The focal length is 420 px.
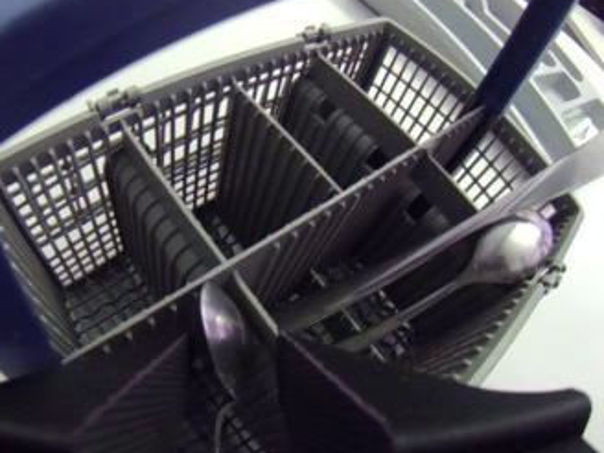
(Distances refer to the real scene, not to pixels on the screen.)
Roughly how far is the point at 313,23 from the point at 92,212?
330mm

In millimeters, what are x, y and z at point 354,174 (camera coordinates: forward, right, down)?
(204, 26, -26)

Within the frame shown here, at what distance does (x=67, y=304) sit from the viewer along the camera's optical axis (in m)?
0.188

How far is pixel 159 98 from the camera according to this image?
6.00 inches

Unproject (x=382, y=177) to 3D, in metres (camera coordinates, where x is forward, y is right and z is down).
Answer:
(0.158, 0.031, -0.019)

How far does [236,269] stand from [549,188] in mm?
127

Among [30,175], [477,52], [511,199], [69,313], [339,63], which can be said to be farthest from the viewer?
[477,52]

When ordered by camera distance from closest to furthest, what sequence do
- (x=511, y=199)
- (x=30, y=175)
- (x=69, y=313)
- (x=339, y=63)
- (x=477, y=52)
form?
1. (x=30, y=175)
2. (x=511, y=199)
3. (x=69, y=313)
4. (x=339, y=63)
5. (x=477, y=52)

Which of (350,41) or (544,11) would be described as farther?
(350,41)

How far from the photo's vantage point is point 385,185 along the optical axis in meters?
0.167

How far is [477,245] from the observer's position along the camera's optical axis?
0.534 ft

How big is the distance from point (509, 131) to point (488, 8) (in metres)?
0.509

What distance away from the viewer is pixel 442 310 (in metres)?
0.198

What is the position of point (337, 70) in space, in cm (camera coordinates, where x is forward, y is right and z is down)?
(19.1, 1.9, -7.4)

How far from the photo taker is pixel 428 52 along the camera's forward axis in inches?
8.22

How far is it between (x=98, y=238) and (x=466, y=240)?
16.9cm

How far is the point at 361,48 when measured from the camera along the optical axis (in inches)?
8.41

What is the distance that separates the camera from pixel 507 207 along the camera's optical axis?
155mm

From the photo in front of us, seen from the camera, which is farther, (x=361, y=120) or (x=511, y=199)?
(x=361, y=120)

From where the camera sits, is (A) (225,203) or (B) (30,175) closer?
(B) (30,175)

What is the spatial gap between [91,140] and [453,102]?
18.7 centimetres

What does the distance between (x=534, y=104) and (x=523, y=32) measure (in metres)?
0.290

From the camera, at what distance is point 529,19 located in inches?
5.73
